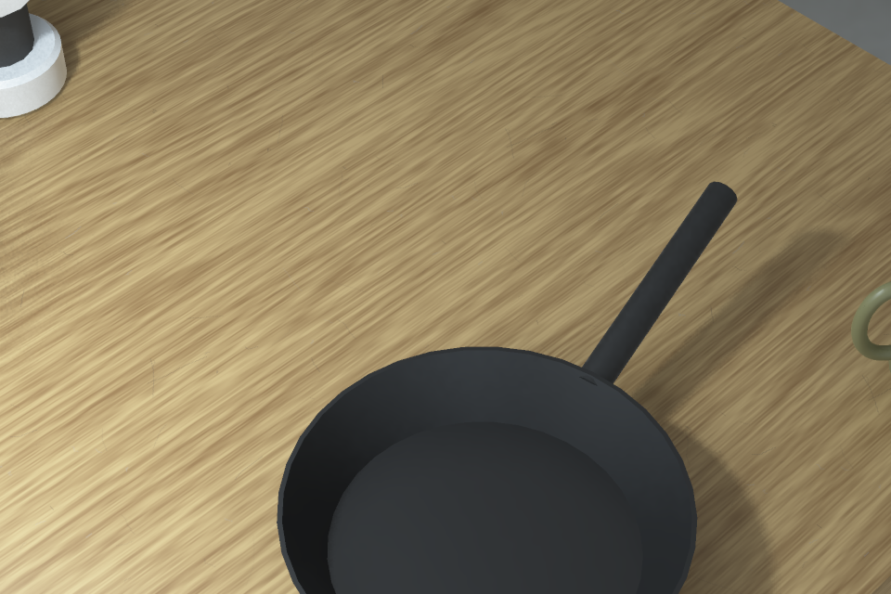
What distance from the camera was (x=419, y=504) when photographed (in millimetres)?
1019

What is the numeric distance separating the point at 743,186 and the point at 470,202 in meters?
0.20

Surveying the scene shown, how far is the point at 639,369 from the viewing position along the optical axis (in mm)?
1097

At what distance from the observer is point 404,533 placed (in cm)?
100.5

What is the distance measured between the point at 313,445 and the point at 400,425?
6.7cm

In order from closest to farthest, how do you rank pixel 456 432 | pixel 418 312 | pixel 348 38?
pixel 456 432 → pixel 418 312 → pixel 348 38

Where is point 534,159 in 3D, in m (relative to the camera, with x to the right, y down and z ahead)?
(0.064, -0.100, 1.231)

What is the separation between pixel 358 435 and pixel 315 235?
196mm

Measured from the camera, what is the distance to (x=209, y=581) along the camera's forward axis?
38.80 inches

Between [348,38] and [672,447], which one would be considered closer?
[672,447]

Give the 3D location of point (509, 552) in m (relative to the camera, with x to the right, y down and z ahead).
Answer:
(0.037, 0.150, 0.996)

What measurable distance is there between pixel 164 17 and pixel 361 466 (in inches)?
18.68

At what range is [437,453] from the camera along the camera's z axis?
1045 mm

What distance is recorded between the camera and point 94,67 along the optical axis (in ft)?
4.25

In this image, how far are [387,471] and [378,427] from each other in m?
0.03

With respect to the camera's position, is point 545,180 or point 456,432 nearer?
point 456,432

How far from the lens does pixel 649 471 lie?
1010mm

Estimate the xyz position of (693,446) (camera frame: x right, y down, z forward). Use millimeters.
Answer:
(155, 93, 1055)

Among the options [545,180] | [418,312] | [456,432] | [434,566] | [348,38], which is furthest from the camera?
[348,38]

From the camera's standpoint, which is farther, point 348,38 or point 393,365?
point 348,38

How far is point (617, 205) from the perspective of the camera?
1.20 meters

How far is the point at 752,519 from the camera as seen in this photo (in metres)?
1.02

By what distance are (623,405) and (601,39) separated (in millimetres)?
401
